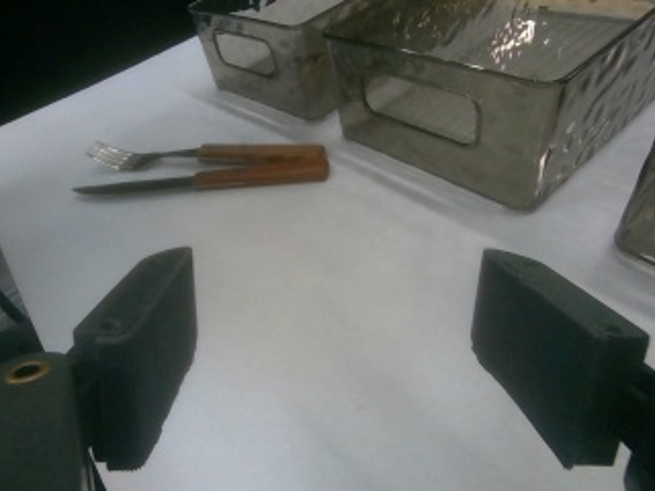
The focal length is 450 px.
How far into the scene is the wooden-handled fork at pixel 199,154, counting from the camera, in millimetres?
It's about 332 millimetres away.

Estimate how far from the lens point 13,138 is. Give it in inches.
The camera is 17.0 inches from point 13,138.

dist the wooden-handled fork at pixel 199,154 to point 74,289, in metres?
That's roughly 0.132 metres.

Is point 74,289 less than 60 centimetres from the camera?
Yes.

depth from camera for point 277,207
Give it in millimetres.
That's 289 millimetres.

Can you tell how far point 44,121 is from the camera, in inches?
Its depth is about 17.7 inches.

